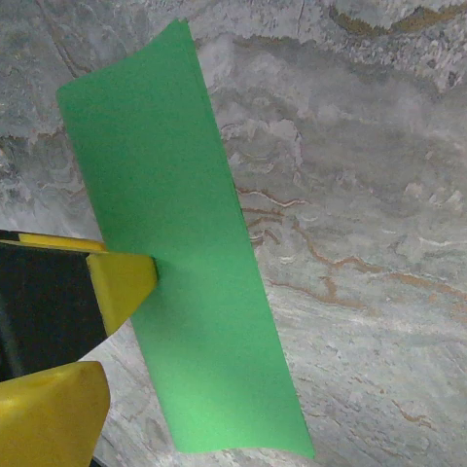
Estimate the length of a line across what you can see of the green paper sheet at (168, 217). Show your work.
Real span ≈ 21.1 cm
Endpoints: (122, 60), (236, 447)
Span in the image = √((236 − 122)² + (447 − 60)²) = 403 px
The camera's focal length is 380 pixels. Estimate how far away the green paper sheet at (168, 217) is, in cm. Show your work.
Distance from the camera = focal length × real span ÷ span in the image = 380 × 21.1 ÷ 403 = 19.9 cm
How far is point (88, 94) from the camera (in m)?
0.213
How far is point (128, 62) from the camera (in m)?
0.182
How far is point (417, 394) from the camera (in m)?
0.127
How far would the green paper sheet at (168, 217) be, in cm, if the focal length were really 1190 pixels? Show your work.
Distance from the camera = focal length × real span ÷ span in the image = 1190 × 21.1 ÷ 403 = 62.3 cm
